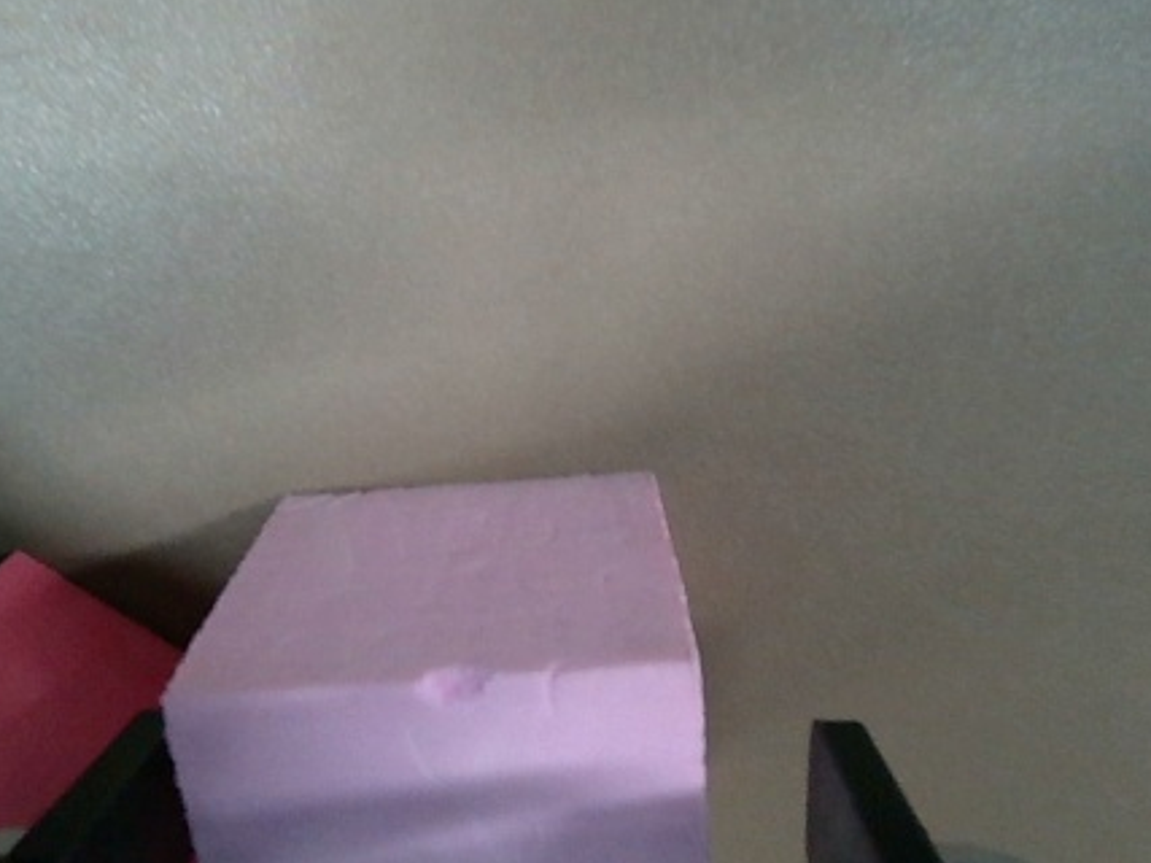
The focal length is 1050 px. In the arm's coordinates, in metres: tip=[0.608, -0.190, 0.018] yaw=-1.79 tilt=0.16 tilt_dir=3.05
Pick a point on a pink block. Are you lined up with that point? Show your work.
Pink block: pixel (456, 761)
Where the gripper would land: (503, 773)
Gap right in the picture ≈ -0.003 m
Gap up in the picture ≈ 0.027 m
Picture right, in the arm's axes = (cos(yaw), sin(yaw)) = (cos(-1.79), sin(-1.79)) = (-0.217, -0.976)
Picture up, in the arm's axes = (-sin(yaw), cos(yaw)) = (0.976, -0.217)
Move = gap right × picture right + gap up × picture up = -0.003 × (-0.217, -0.976) + 0.027 × (0.976, -0.217) = (0.027, -0.003) m
Goal = tip + move = (0.608, -0.190) + (0.027, -0.003) = (0.635, -0.193) m
Distance to move = √(0.027² + (-0.003)²) = 0.027 m
Lined up (within 0.02 m)? 0.027 ≥ 0.02, so no
